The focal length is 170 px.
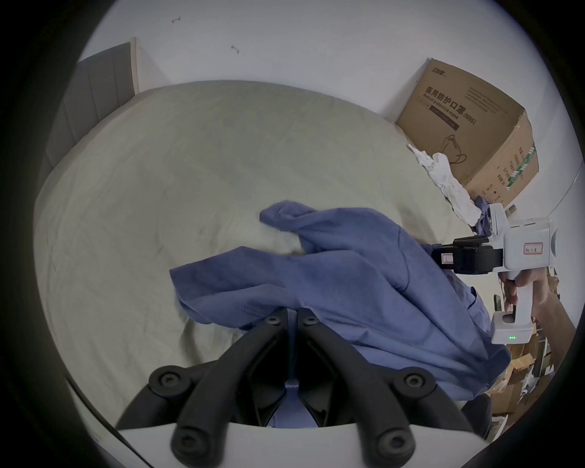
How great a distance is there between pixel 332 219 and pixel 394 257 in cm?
9.1

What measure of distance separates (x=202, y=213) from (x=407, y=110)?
3.582 feet

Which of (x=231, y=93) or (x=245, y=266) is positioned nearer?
(x=245, y=266)

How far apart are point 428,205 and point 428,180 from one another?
0.161m

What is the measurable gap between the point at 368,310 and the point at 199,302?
15.7cm

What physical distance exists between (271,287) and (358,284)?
8.4 cm

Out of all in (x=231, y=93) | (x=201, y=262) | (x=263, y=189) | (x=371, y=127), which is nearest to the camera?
(x=201, y=262)

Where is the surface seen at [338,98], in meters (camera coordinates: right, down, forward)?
(0.228, -0.680, 0.671)

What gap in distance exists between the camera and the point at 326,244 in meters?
0.190

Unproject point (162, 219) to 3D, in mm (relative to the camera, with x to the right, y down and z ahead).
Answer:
(-163, -19, 175)

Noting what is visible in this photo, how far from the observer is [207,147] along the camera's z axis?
0.257 m

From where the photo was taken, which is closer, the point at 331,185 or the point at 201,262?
the point at 201,262

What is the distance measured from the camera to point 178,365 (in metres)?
0.107

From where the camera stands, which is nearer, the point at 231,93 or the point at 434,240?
the point at 434,240

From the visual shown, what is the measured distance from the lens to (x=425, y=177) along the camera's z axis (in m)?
0.422

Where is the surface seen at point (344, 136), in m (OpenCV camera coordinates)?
(0.134, -0.256, 0.391)

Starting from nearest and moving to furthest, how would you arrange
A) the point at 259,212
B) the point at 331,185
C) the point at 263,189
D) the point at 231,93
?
the point at 259,212 → the point at 263,189 → the point at 331,185 → the point at 231,93

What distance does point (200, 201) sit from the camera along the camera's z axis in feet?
0.656

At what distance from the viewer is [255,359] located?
5.7 cm

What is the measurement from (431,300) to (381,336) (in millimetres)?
91

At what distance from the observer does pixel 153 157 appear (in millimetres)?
222

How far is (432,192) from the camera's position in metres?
0.382

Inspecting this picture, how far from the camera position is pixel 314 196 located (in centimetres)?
24.6
